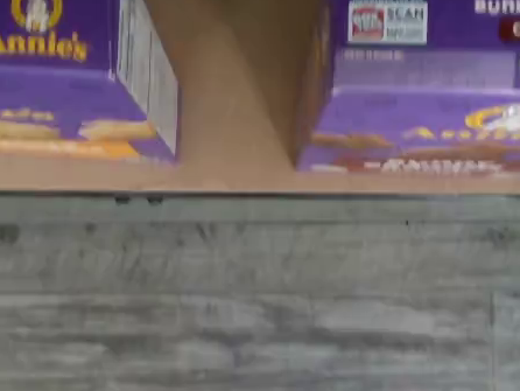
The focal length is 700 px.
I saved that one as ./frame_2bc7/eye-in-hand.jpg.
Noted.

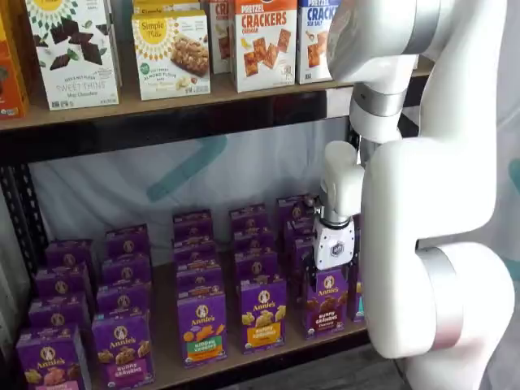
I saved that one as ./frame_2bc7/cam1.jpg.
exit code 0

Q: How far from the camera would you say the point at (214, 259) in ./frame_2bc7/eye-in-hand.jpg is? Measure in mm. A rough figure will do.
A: 488 mm
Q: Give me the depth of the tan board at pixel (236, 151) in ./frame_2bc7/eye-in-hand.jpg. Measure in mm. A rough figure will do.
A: 425 mm
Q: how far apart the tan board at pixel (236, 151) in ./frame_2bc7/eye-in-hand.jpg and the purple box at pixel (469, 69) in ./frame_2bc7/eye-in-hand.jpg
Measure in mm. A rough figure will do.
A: 214 mm
